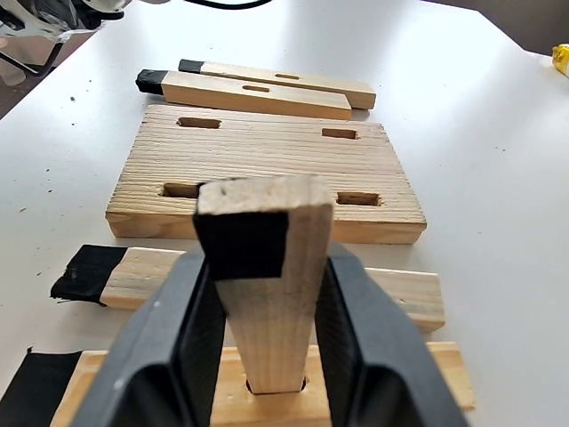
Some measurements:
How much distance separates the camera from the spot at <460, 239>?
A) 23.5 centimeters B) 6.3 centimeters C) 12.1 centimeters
A
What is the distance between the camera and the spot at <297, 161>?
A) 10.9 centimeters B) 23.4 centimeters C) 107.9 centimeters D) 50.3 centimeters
B
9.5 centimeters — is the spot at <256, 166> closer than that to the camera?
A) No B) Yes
A
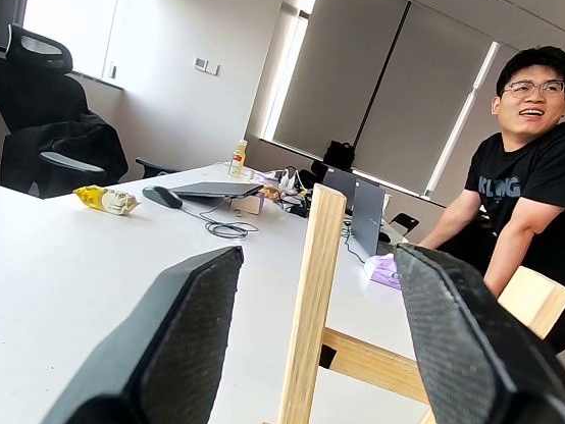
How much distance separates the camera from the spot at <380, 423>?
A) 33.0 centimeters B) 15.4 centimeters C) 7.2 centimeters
A
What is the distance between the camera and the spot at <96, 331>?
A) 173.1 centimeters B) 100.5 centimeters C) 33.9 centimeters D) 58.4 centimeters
C
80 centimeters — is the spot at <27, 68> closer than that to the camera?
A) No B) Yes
A
